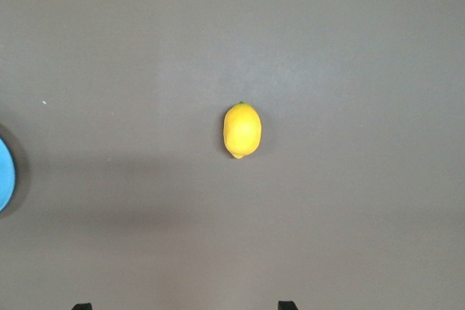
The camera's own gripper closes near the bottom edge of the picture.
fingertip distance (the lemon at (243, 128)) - 15.1 inches
